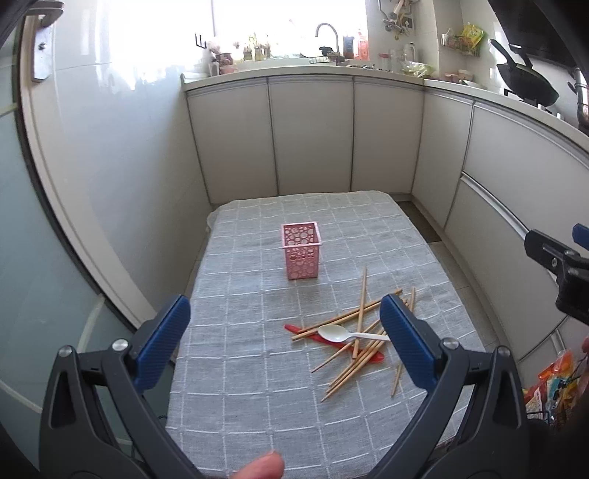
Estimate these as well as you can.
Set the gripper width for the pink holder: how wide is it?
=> ~0.067 m
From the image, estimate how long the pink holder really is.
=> ~0.117 m
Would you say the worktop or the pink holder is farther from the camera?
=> The pink holder
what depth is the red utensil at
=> ~0.346 m
